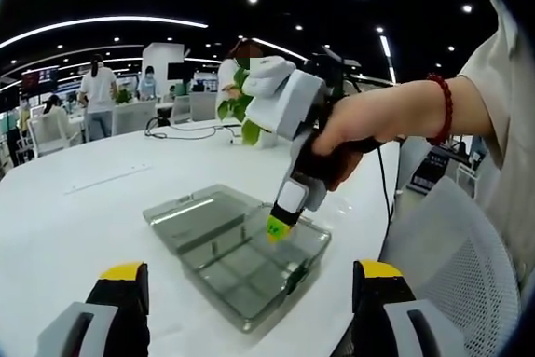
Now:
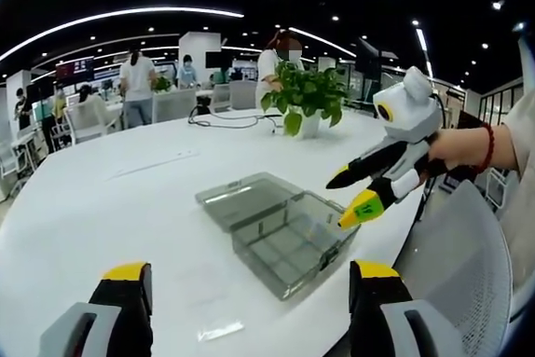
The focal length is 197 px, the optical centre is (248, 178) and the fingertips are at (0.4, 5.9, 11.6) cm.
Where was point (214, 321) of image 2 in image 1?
out of view
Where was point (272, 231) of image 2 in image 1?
[229, 251]
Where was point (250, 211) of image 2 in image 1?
[202, 228]
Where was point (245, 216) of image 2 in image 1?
[197, 235]
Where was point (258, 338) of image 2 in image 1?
out of view
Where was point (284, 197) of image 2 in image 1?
[241, 211]
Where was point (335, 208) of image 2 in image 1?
[300, 221]
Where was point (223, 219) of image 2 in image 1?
[171, 240]
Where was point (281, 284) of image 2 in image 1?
[238, 316]
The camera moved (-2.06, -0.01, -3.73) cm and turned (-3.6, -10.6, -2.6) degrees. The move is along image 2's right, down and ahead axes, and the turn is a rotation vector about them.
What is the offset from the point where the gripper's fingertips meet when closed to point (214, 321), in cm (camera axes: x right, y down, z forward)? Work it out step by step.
Same point in image 1: out of view, so can't triangulate
Depth ≈ 17.5 cm
Right of the camera ≈ -3.9 cm
Down from the camera ≈ 16.0 cm
Offset = (right, down, depth) − fingertips = (-3.9, 16.0, 17.5) − (0.4, 5.9, 11.6) = (-4.3, 10.1, 5.9) cm
Would the fingertips close on that exact spot? no
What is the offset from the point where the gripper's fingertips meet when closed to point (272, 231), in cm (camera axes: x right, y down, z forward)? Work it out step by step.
Same point in image 1: (229, 251)
Lens distortion: small
With the camera's turn undone = (229, 251) rotated by (3.6, 10.6, 2.6) degrees = (263, 237)
Disparity in x = 263 − 272 = -9 px, too small to triangulate
Depth ≈ 30.7 cm
Right of the camera ≈ 3.9 cm
Down from the camera ≈ 8.6 cm
Offset = (right, down, depth) − fingertips = (3.9, 8.6, 30.7) − (0.4, 5.9, 11.6) = (3.5, 2.7, 19.1) cm
Would the fingertips close on that exact spot? no
